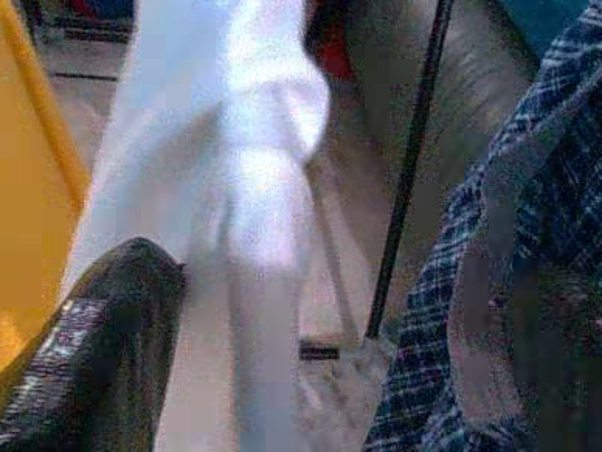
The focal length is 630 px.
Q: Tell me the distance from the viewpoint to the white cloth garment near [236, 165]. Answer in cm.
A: 10.4 cm
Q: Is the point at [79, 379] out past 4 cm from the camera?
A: yes
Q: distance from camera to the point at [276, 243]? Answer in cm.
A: 9.9 cm
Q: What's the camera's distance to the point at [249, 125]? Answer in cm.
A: 11.7 cm
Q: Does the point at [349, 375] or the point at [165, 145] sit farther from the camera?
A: the point at [349, 375]
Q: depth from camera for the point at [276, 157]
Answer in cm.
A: 11.0 cm
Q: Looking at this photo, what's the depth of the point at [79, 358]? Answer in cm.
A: 6.6 cm
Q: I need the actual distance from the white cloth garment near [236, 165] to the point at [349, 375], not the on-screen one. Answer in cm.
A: 75.3 cm
